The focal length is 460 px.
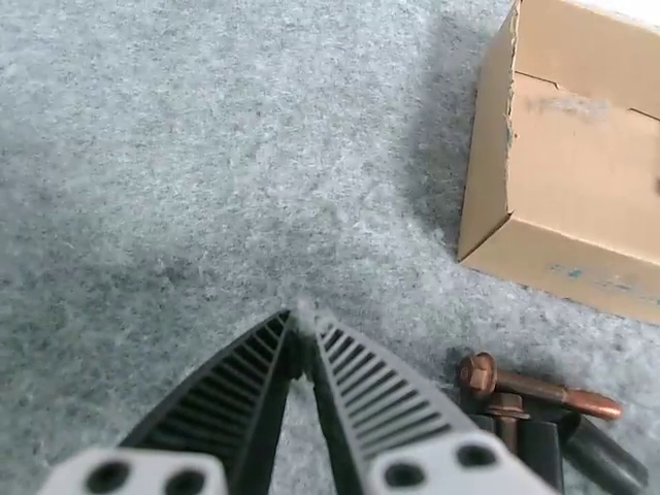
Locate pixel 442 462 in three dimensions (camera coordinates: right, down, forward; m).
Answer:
(0.018, 0.035, 0.075)

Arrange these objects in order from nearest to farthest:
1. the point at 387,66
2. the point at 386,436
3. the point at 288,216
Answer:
the point at 386,436
the point at 288,216
the point at 387,66

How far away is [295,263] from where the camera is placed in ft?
0.703

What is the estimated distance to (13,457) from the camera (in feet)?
0.543

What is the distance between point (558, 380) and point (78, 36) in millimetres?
300

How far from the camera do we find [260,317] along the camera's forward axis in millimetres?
201

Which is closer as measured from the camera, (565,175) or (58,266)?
(58,266)

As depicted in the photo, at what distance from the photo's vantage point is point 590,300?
0.737 ft

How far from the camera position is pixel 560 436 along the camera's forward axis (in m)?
0.191

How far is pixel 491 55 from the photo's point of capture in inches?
10.81

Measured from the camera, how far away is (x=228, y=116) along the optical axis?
247mm

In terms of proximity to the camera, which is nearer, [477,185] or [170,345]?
[170,345]

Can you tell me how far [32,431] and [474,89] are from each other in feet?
0.926

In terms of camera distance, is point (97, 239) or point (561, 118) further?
point (561, 118)

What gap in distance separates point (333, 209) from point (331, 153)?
0.115ft

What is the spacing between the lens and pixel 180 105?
0.803 feet

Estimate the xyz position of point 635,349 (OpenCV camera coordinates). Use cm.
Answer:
(14.7, 4.9, 22.4)

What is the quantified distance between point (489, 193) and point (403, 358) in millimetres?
84

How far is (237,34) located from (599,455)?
27.7cm

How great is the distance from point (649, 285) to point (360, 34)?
8.28 inches

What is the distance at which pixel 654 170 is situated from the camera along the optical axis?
0.909ft

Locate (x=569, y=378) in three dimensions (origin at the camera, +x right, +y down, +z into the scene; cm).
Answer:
(10.9, 6.0, 21.1)

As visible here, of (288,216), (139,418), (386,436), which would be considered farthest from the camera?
(288,216)
